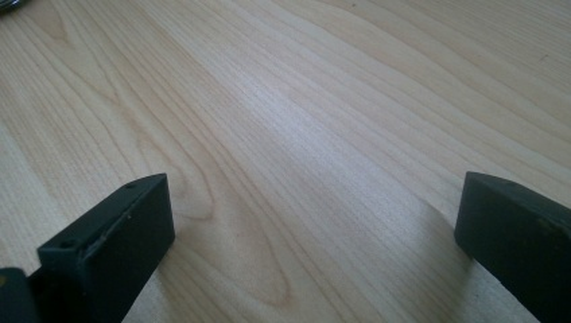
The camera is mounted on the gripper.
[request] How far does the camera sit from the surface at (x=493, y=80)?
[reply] ~166 millimetres
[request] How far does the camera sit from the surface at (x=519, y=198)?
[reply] ~72 millimetres
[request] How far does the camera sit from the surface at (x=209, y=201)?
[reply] ~131 millimetres
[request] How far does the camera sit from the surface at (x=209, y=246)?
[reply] ~122 millimetres
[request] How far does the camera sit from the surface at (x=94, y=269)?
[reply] ~57 millimetres
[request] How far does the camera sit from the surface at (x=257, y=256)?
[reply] ~120 millimetres
